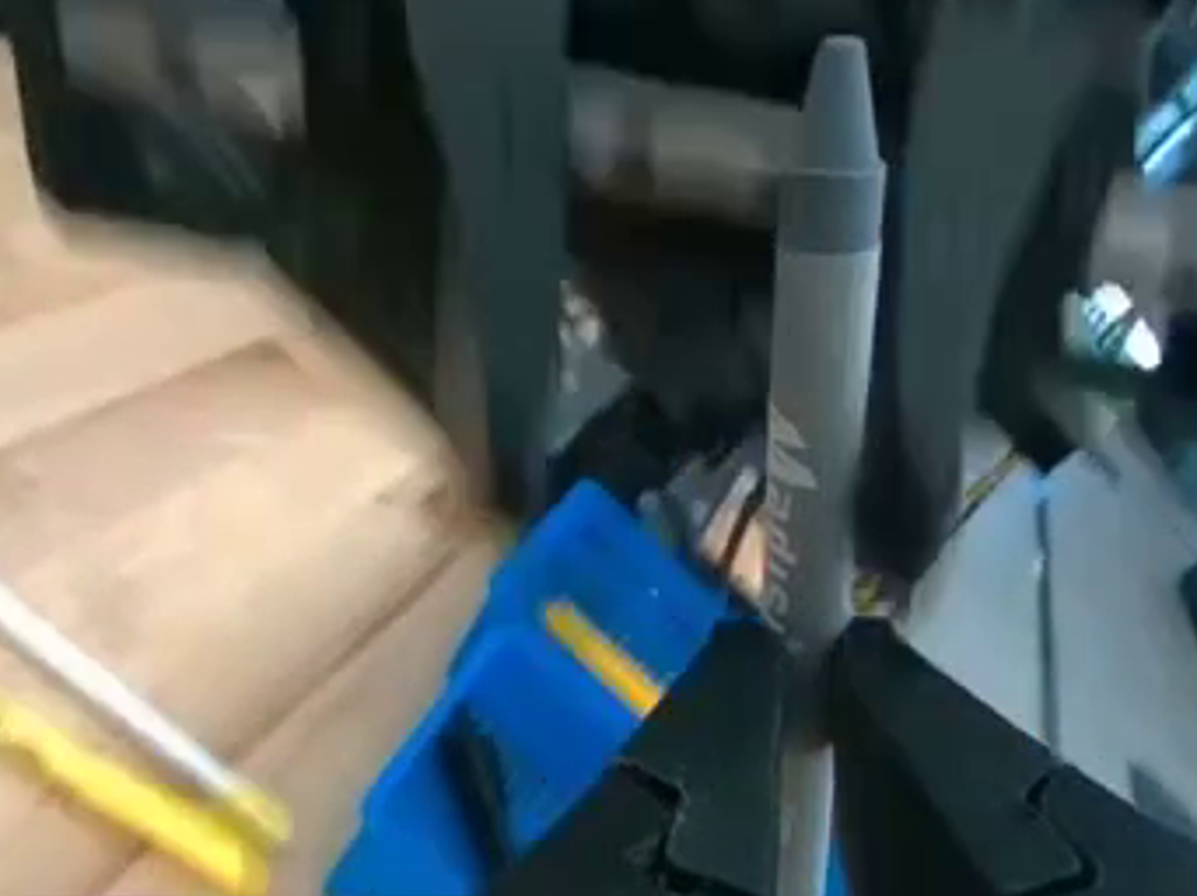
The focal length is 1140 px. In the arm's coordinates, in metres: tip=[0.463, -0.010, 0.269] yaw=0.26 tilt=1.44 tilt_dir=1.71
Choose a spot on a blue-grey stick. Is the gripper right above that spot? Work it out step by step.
Blue-grey stick: at (834, 180)
Spot straight below the gripper: (814, 660)
Gap right in the picture ≈ -0.032 m
Gap up in the picture ≈ 0.001 m
Picture right, in the arm's axes = (cos(yaw), sin(yaw)) = (cos(0.26), sin(0.26)) = (0.966, 0.257)
Picture up, in the arm's axes = (-sin(yaw), cos(yaw)) = (-0.257, 0.966)
Move = gap right * picture right + gap up * picture up = -0.032 * (0.966, 0.257) + 0.001 * (-0.257, 0.966) = (-0.031, -0.007) m
New position = tip + move = (0.463, -0.010) + (-0.031, -0.007) = (0.432, -0.017) m
Distance to move = sqrt((-0.031)^2 + (-0.007)^2) = 0.032 m
Lined up (within 0.02 m)? 0.032 >= 0.02, so no
